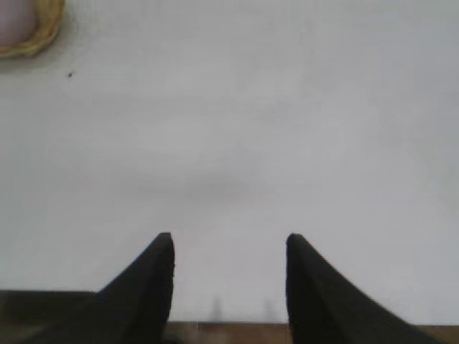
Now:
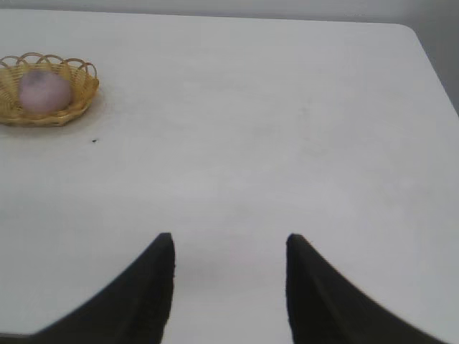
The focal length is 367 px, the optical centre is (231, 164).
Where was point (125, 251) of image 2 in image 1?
[118, 199]
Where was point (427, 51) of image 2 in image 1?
out of view
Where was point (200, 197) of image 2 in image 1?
[192, 136]
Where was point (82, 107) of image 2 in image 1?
[51, 33]
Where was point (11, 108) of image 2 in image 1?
out of view
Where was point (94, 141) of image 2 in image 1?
[69, 76]
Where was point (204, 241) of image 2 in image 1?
[199, 185]
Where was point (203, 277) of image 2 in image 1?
[199, 223]
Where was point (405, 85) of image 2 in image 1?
out of view
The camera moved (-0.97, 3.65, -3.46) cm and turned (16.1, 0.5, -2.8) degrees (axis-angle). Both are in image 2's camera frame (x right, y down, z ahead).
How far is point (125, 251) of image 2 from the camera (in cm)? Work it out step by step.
In image 1: (118, 199)
Lens distortion: small
Without the rotation = (118, 199) rotated by (-16.1, -0.5, 2.8) degrees = (102, 303)
Disparity in y = 303 - 251 = 52 px
Pixels from centre = 303 - 164 = 139 px
Depth = (focal length * move down - pixels from centre * move ahead) / disparity = (367 * 3.65 - 139 * (-3.46)) / 52 = (1339.55 - (-480.94)) / 52 = 1820.49 / 52 = 35.0 cm
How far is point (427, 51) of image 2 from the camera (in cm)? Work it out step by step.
In image 1: out of view, so can't triangulate
Estimated depth ≈ 66.0 cm
